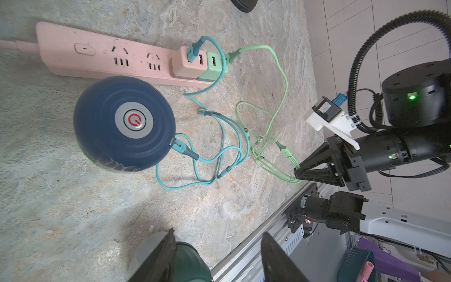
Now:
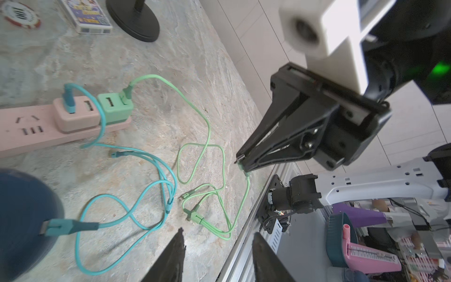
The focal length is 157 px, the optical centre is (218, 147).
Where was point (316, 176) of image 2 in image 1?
[367, 200]
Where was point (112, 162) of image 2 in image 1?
[192, 114]
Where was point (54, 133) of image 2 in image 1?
[166, 74]
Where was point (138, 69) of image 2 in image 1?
[229, 37]
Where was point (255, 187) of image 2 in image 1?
[293, 186]
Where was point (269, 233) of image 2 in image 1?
[292, 231]
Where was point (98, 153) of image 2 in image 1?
[185, 102]
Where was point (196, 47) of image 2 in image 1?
[282, 28]
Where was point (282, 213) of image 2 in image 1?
[309, 221]
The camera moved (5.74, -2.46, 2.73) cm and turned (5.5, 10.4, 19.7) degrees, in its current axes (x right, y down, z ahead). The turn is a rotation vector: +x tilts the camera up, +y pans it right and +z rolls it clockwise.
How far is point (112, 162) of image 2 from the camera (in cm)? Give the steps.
Same point in image 1: (192, 114)
Lens distortion: small
Corrected for the turn = (192, 114) rotated by (-5.5, -10.4, -19.7) degrees = (155, 144)
Parallax in x = 155 - 112 = 43 px
Pixels from centre = 155 - 218 = -63 px
Depth = (focal length * move right - pixels from centre * move ahead) / parallax = (157 * 5.74 - (-63) * 2.73) / 43 = (901.18 - (-171.99)) / 43 = 1073.17 / 43 = 25.0 cm
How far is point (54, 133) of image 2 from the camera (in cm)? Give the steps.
Same point in image 1: (166, 74)
Lens distortion: small
Corrected for the turn = (166, 74) rotated by (-5.5, -10.4, -19.7) degrees = (114, 113)
Parallax in x = 114 - 54 = 60 px
Pixels from centre = 114 - 218 = -104 px
Depth = (focal length * move right - pixels from centre * move ahead) / parallax = (157 * 5.74 - (-104) * 2.73) / 60 = (901.18 - (-283.92)) / 60 = 1185.1 / 60 = 19.8 cm
